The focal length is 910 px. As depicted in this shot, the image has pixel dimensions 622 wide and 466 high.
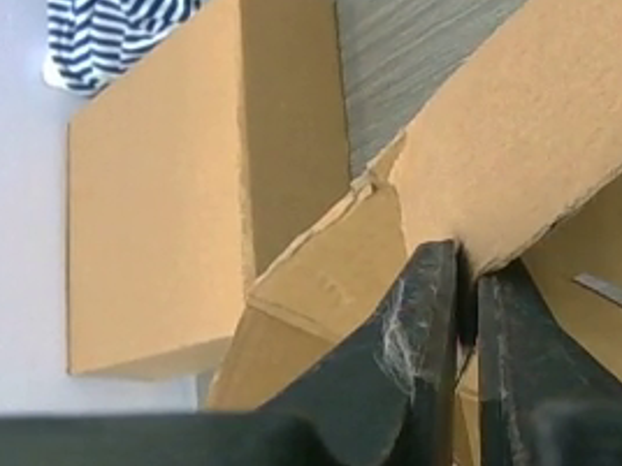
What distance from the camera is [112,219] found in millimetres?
601

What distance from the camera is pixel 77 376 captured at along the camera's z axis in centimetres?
66.5

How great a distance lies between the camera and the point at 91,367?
0.619 metres

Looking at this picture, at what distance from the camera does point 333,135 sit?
0.487 meters

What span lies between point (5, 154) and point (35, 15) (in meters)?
0.110

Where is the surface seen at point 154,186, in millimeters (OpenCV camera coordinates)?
(-88, -28, 546)

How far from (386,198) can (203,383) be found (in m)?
0.471

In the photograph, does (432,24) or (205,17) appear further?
(205,17)

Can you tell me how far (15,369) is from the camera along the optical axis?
0.645 meters

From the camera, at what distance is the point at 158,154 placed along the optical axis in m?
0.545

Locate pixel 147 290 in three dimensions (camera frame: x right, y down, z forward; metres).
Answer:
(-0.091, 0.032, 0.548)

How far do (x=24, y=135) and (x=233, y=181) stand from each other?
27.3cm

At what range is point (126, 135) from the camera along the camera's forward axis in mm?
590

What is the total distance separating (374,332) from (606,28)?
57mm

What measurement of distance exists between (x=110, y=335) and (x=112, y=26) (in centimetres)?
20.3

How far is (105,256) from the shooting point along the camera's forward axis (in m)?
0.609

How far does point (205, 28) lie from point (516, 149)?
38.4 centimetres

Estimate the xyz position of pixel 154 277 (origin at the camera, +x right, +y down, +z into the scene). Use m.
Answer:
(-0.086, 0.024, 0.539)

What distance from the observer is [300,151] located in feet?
1.556
